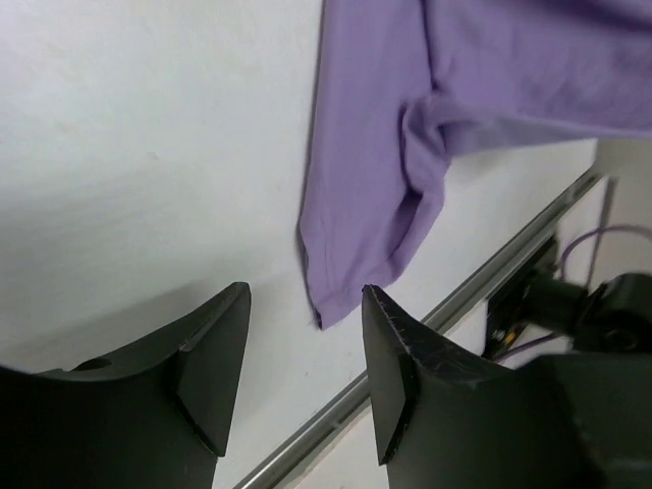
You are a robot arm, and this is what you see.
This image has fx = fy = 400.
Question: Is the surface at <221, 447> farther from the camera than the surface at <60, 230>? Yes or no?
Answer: no

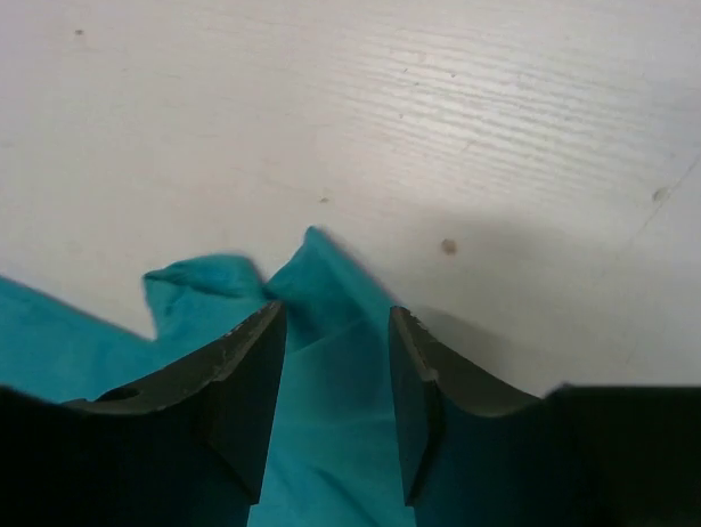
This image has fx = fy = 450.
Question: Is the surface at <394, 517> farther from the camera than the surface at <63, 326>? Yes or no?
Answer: no

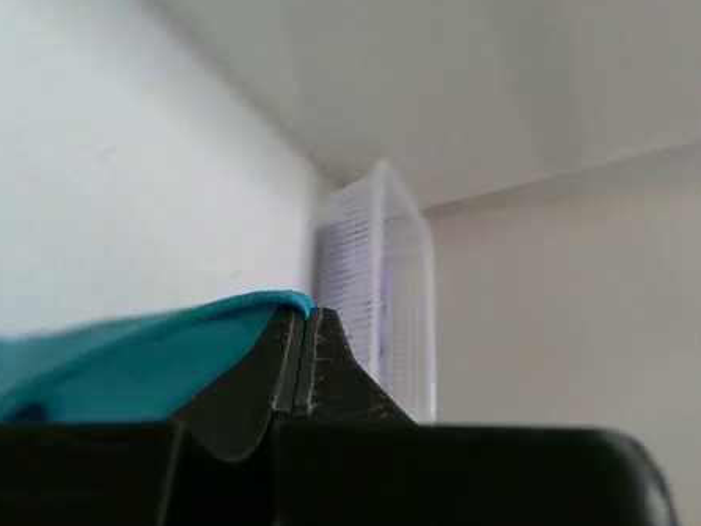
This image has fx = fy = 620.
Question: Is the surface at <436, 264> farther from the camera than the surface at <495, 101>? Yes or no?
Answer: yes

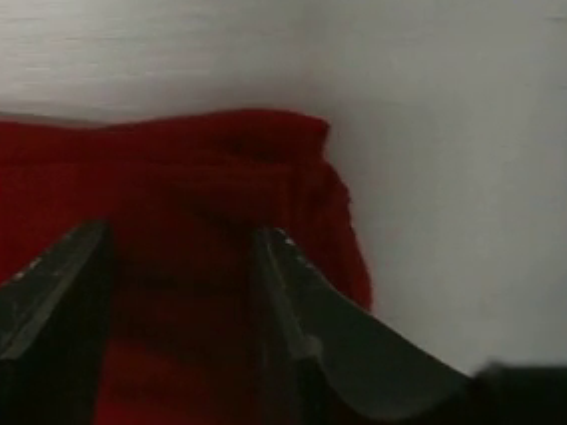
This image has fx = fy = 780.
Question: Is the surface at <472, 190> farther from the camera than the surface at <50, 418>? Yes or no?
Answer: yes

